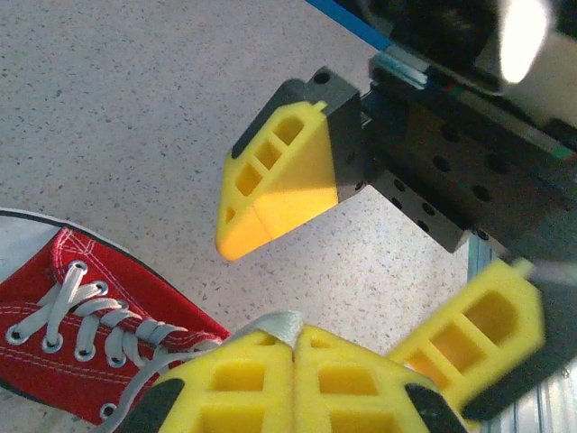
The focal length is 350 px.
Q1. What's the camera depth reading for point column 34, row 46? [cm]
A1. That's 30.0 centimetres.

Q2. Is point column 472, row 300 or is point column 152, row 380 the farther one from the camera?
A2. Point column 152, row 380.

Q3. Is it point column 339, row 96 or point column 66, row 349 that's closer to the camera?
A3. Pretty sure it's point column 339, row 96.

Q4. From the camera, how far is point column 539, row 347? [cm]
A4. The depth is 7.8 centimetres.

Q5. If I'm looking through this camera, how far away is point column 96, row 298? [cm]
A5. I'd estimate 18.9 centimetres.

